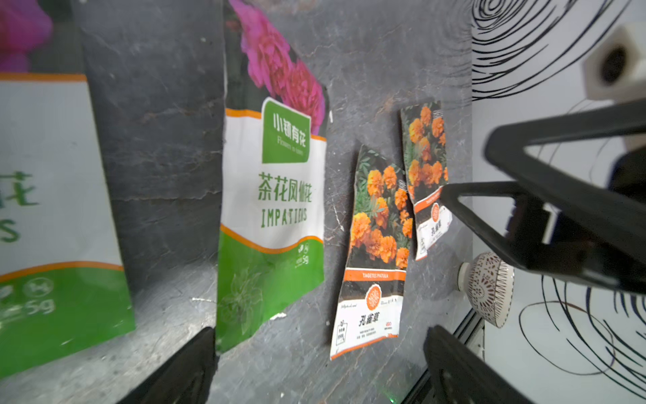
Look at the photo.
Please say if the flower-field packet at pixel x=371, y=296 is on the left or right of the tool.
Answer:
Easy: right.
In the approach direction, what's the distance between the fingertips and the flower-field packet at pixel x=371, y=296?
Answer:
0.100 m or so.
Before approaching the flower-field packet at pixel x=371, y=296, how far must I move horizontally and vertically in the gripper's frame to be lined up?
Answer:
Shift 0.051 m to the right and 0.091 m down.
